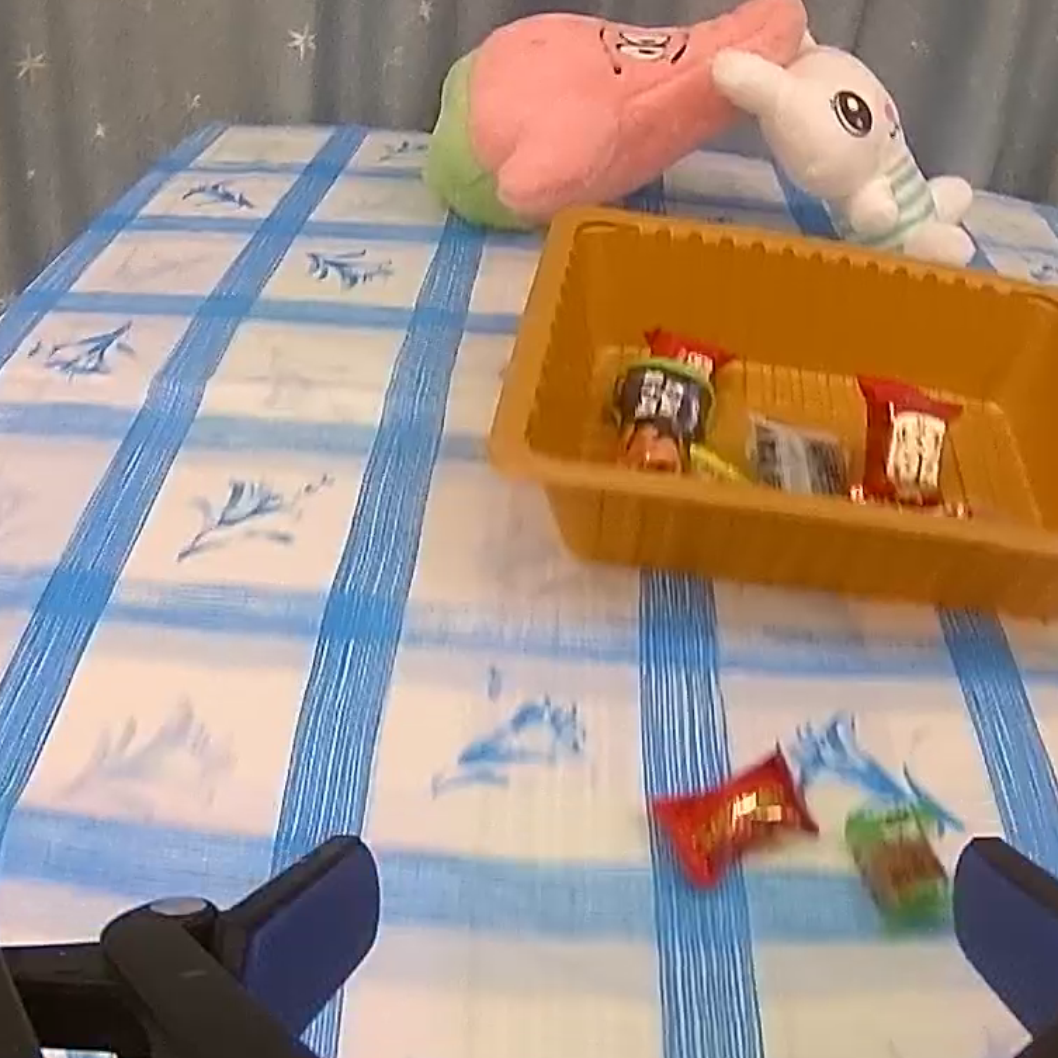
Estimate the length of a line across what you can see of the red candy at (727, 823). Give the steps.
Actual size ~ 4.7 cm
Edge pixels: (669, 851), (801, 788)
Size in pixels = sqrt((801 - 669)**2 + (851 - 788)**2) = 146 px
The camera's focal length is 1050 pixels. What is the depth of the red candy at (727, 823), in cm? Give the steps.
Distance from the camera = focal length * actual size / size in pixels = 1050 * 4.7 / 146 = 33.8 cm
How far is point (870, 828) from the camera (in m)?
0.326
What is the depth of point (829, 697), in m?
0.380
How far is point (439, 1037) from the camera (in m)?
0.263
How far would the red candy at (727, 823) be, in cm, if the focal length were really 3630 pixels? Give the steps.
Distance from the camera = focal length * actual size / size in pixels = 3630 * 4.7 / 146 = 116.9 cm
